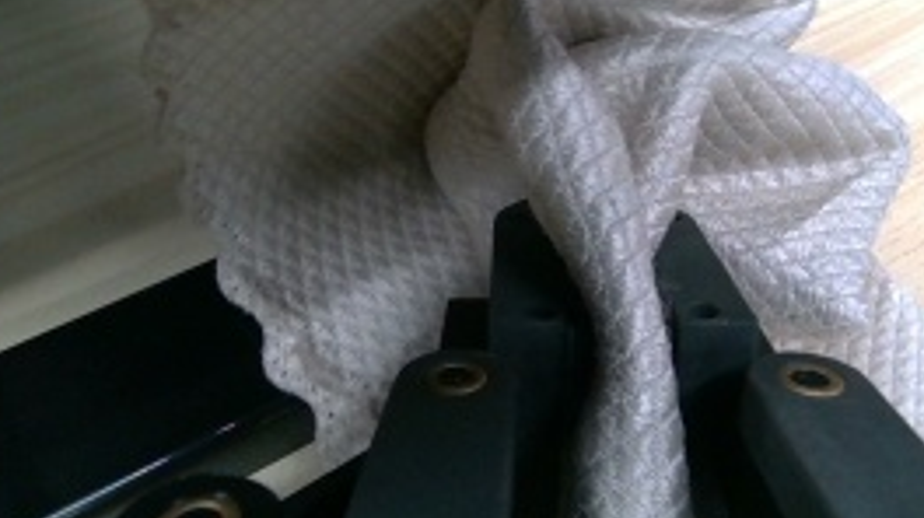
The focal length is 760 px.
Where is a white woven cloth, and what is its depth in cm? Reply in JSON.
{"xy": [467, 33], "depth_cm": 10.3}
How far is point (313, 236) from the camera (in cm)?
10.2
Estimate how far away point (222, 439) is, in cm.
10.4
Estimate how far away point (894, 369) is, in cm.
9.9
